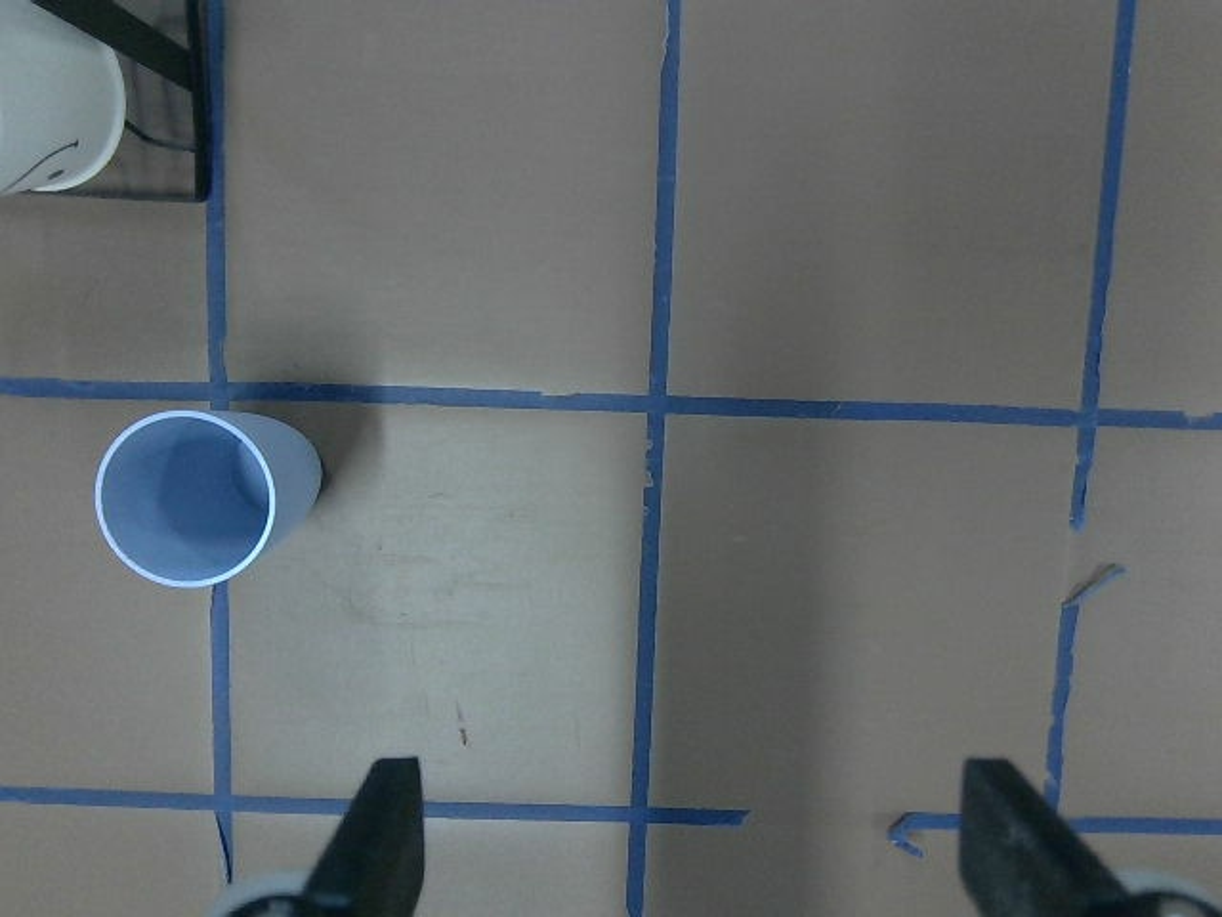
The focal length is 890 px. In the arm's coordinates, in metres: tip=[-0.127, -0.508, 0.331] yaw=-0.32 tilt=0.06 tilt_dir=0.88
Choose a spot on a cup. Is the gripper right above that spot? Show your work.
Cup: at (197, 488)
Where the gripper would land: (631, 528)
Gap right in the picture ~ -0.227 m
Gap up in the picture ~ 0.031 m
Picture right, in the arm's axes = (cos(yaw), sin(yaw)) = (cos(-0.32), sin(-0.32)) = (0.949, -0.315)
Picture up, in the arm's axes = (-sin(yaw), cos(yaw)) = (0.315, 0.949)
Move = gap right * picture right + gap up * picture up = -0.227 * (0.949, -0.315) + 0.031 * (0.315, 0.949) = (-0.206, 0.101) m
Goal = tip + move = (-0.127, -0.508) + (-0.206, 0.101) = (-0.333, -0.407) m
Length of the move = sqrt((-0.206)**2 + 0.101**2) = 0.229 m
Lined up (within 0.02 m)? 0.229 >= 0.02, so no
